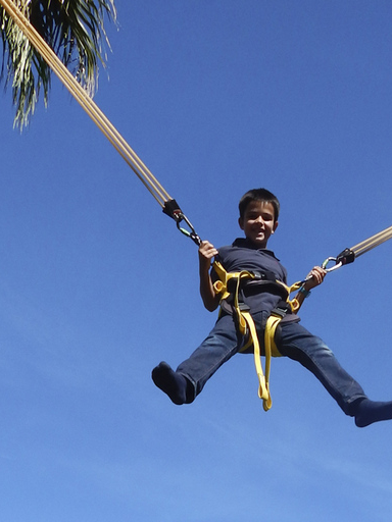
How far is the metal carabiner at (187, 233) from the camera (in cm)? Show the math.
Endpoints: (178, 217), (200, 245)
True size ≈ 17.8 cm
Size in pixels = √((200 - 178)² + (245 - 217)²) = 36 px
Focal length ≈ 880 px
Distance from the camera = focal length · true size / size in pixels = 880 · 17.8 / 36 = 435.1 cm
